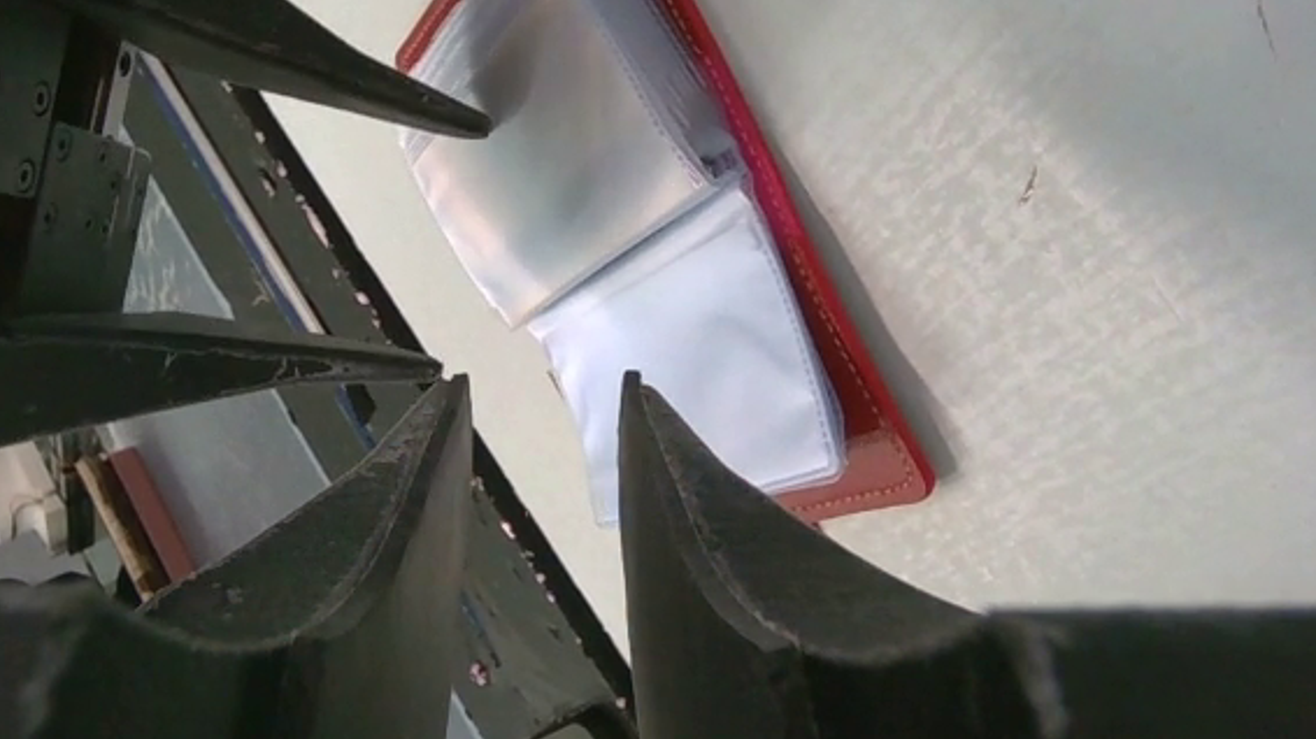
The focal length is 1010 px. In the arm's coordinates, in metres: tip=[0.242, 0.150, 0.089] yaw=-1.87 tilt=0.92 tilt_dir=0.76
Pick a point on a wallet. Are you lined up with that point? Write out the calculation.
Wallet: pixel (614, 217)
Going straight down, the gripper lands at: (856, 247)
Offset right in the image ~ -0.052 m
Offset up in the image ~ -0.008 m (as if seen from straight overhead; perspective puts the point's pixel above the landing spot)
Image right, in the arm's axes = (cos(yaw), sin(yaw)) = (cos(-1.87), sin(-1.87)) = (-0.295, -0.956)
Image up, in the arm's axes = (-sin(yaw), cos(yaw)) = (0.956, -0.295)
Move = offset right * image right + offset up * image up = -0.052 * (-0.295, -0.956) + (-0.008) * (0.956, -0.295) = (0.008, 0.052) m
Goal = tip + move = (0.242, 0.150) + (0.008, 0.052) = (0.250, 0.202) m
Distance to move = sqrt(0.008**2 + 0.052**2) = 0.053 m
Lined up (within 0.02 m)? 0.053 >= 0.02, so no
